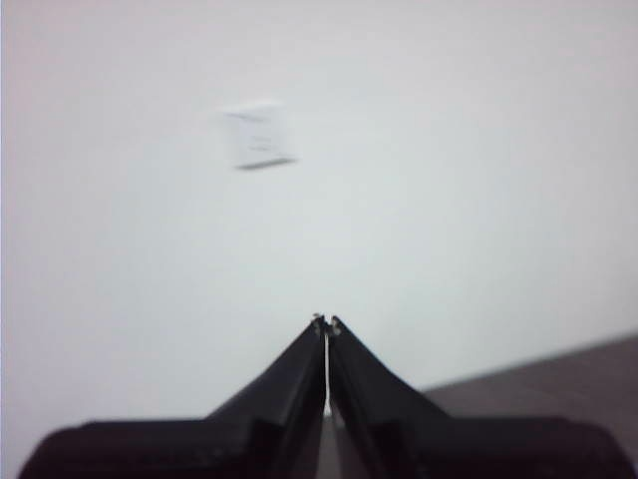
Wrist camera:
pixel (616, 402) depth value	75.1 cm.
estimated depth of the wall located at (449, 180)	80.2 cm.
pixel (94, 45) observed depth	67.9 cm.
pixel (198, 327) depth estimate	75.6 cm.
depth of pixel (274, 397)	8.6 cm.
